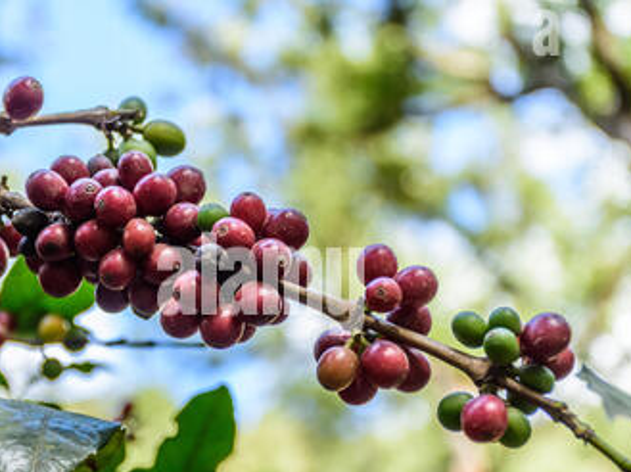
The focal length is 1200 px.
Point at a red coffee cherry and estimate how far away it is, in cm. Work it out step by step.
Position in the image: (545, 336)
Endpoints: (522, 352), (566, 323)
Size in pixels = sqrt((566 - 522)^2 + (352 - 323)^2) = 53 px
Physical size ≈ 1.4 cm
Depth = focal length * physical size / size in pixels = 1200 * 1.4 / 53 = 31.7 cm
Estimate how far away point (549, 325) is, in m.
0.33
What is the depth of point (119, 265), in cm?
33.1
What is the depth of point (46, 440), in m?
0.32
